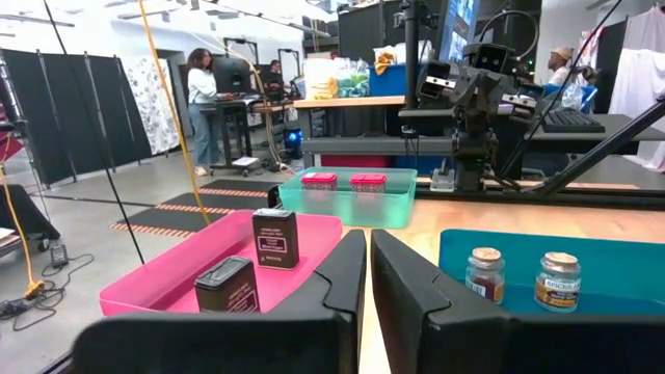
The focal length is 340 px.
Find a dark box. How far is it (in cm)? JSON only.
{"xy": [224, 286], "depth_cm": 31.4}
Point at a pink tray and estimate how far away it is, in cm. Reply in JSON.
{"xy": [156, 289], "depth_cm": 39.6}
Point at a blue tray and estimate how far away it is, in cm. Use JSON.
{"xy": [621, 264], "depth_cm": 37.9}
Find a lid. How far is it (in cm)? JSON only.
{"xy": [375, 178], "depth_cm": 64.2}
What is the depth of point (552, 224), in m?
0.588
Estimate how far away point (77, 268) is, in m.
2.373
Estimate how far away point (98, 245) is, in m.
2.725
